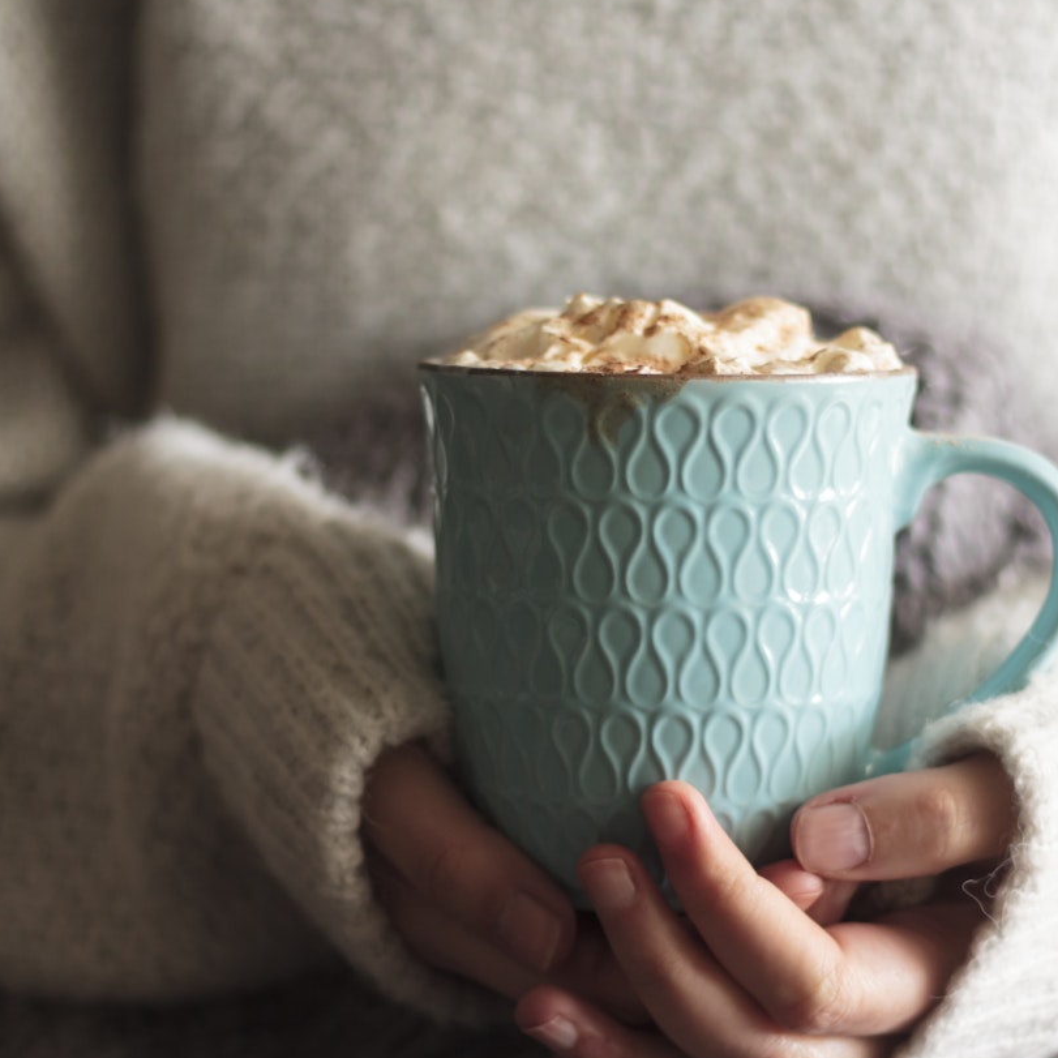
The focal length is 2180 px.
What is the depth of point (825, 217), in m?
0.572
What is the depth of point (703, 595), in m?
0.393
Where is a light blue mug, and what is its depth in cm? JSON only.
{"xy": [684, 589], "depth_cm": 39.2}
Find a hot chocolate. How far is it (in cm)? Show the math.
Location: (673, 341)
Endpoints: (448, 356), (891, 345)
Apparent size = sqrt((891 - 448)^2 + (356 - 345)^2) = 443 px
Real size ≈ 8.2 cm
Depth = focal length * real size / apparent size = 2180 * 8.2 / 443 = 40.4 cm
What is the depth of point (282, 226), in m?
0.579
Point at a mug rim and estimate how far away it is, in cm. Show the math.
Location: (651, 378)
Endpoints: (418, 367), (917, 371)
Apparent size = sqrt((917 - 418)^2 + (371 - 367)^2) = 499 px
Real size ≈ 8.8 cm
Depth = focal length * real size / apparent size = 2180 * 8.8 / 499 = 38.4 cm
